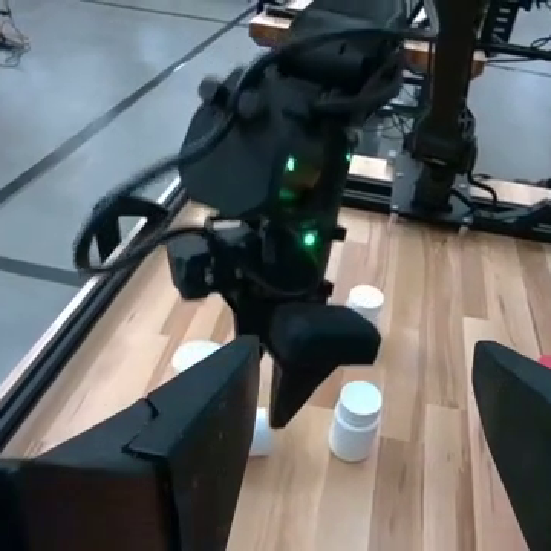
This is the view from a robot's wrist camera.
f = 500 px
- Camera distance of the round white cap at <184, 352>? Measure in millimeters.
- Maybe 441 mm.
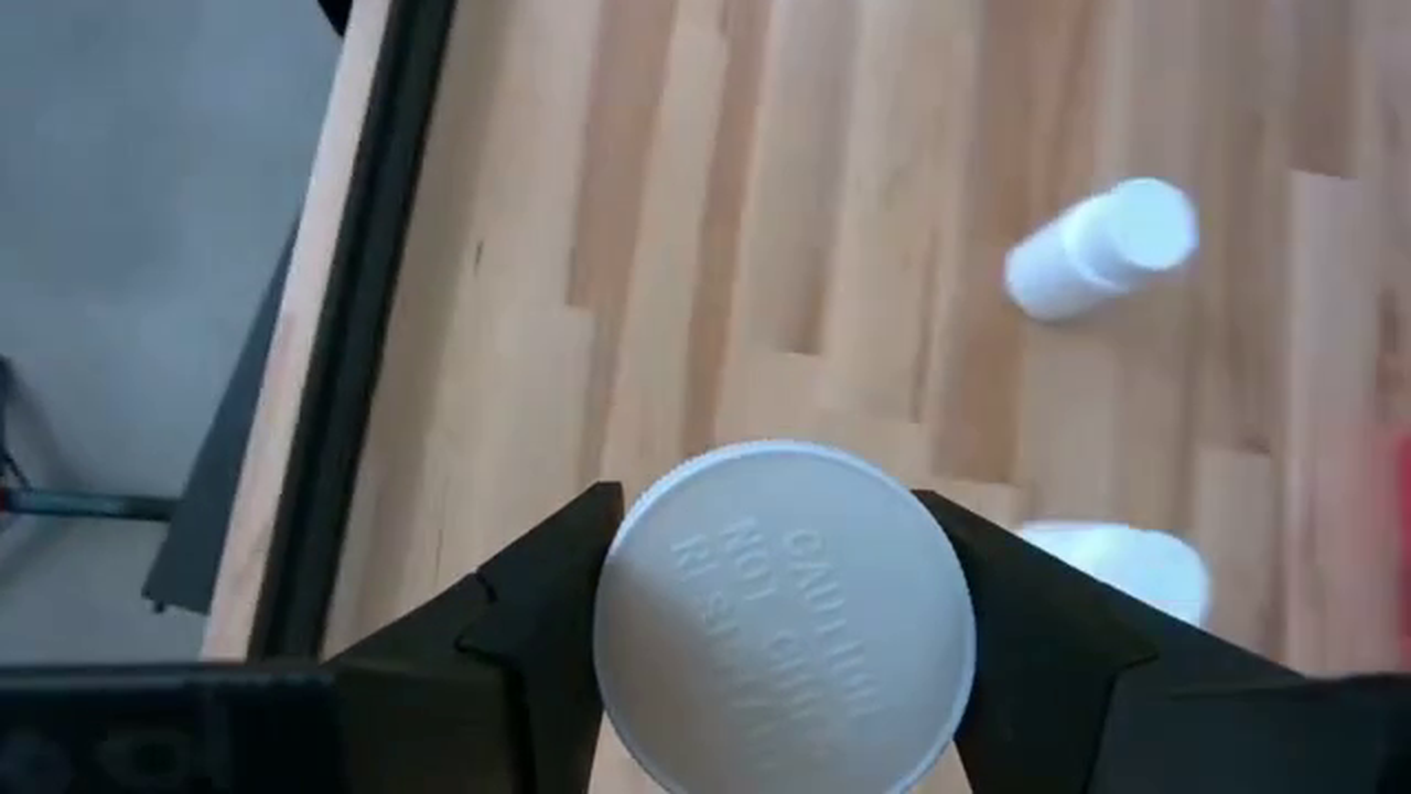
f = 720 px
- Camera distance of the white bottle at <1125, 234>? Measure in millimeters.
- Maybe 256 mm.
